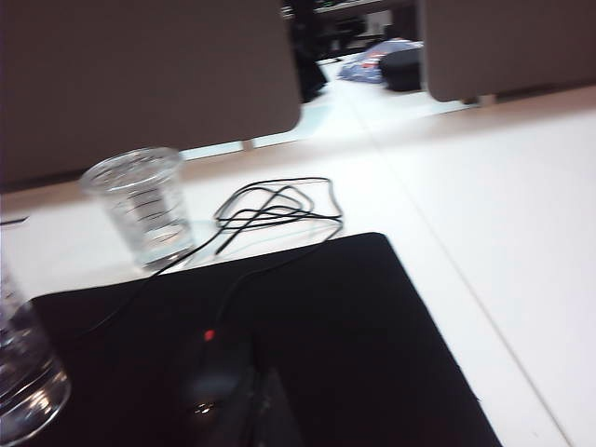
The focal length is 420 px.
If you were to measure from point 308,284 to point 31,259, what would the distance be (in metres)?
0.355

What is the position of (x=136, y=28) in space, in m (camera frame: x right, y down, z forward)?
(-0.235, -0.272, 0.598)

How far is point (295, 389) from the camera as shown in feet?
0.904

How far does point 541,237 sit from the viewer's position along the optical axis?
1.260 ft

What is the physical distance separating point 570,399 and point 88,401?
30.7 centimetres

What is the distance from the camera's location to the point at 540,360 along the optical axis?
0.271 m

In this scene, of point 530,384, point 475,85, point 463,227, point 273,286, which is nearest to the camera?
point 530,384

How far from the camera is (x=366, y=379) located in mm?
273

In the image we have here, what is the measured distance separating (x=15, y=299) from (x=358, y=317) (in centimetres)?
23.0

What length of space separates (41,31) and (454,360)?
662mm

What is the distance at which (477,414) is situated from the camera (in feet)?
0.790

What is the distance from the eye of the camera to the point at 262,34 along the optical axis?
2.025ft

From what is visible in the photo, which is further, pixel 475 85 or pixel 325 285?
pixel 475 85

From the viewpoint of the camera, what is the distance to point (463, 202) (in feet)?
1.511

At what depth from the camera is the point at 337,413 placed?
0.256 m

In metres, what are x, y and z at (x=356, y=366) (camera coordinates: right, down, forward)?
(0.035, 0.097, 0.284)

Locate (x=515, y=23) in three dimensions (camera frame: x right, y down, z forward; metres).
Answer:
(0.331, -0.310, 0.663)

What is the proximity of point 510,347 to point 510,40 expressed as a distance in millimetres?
575

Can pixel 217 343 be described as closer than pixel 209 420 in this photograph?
No

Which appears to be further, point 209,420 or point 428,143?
point 428,143

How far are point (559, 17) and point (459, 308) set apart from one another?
23.14 inches

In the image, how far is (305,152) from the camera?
0.675 m

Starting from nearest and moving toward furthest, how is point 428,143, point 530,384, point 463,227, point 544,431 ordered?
point 544,431 < point 530,384 < point 463,227 < point 428,143
